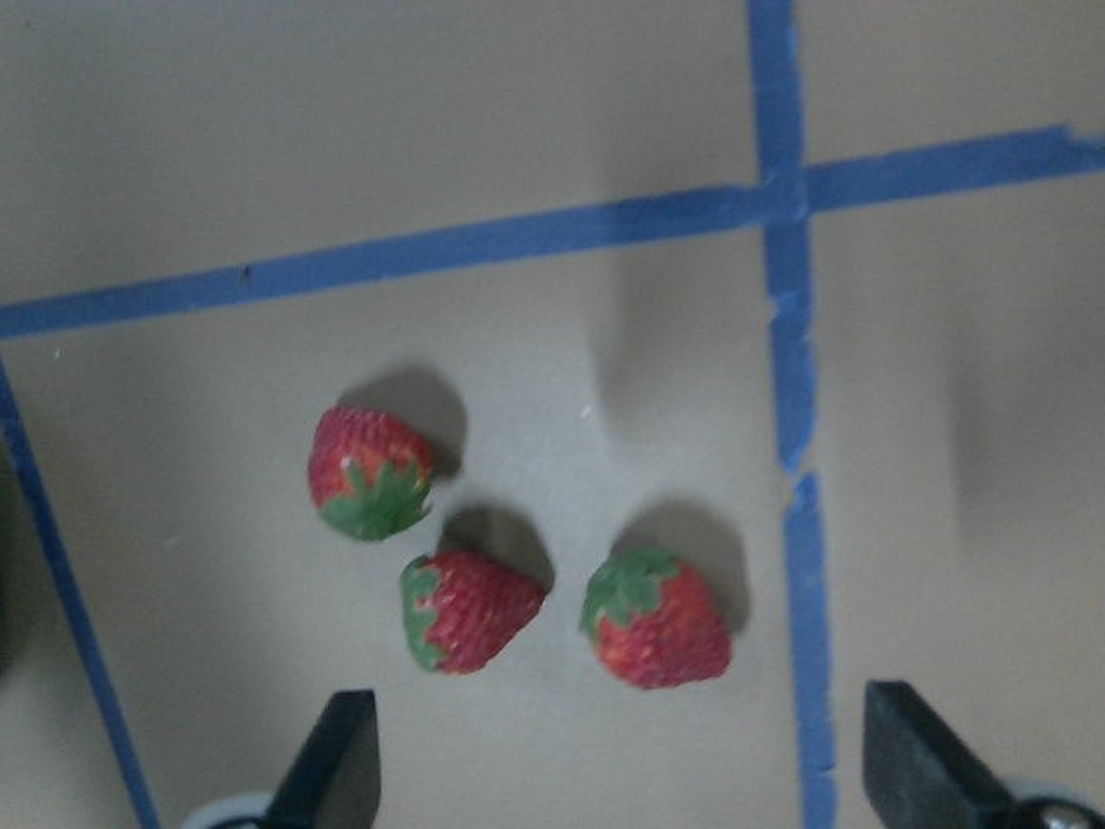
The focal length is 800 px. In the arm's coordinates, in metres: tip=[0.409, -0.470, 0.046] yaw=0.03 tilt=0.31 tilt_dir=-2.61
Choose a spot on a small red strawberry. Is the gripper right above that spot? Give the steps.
Small red strawberry: pixel (370, 467)
Going straight down, the gripper lands at: (641, 635)
Error right in the image ≈ -0.064 m
Error up in the image ≈ 0.039 m
Image right, in the arm's axes = (cos(yaw), sin(yaw)) = (cos(0.03), sin(0.03)) = (1.000, 0.030)
Image up, in the arm's axes = (-sin(yaw), cos(yaw)) = (-0.030, 1.000)
Move = error right × image right + error up × image up = -0.064 × (1.000, 0.030) + 0.039 × (-0.030, 1.000) = (-0.065, 0.037) m
Target = tip + move = (0.409, -0.470) + (-0.065, 0.037) = (0.344, -0.433) m
Distance to move = √((-0.065)² + 0.037²) = 0.075 m
Lined up (within 0.02 m)? 0.075 ≥ 0.02, so no
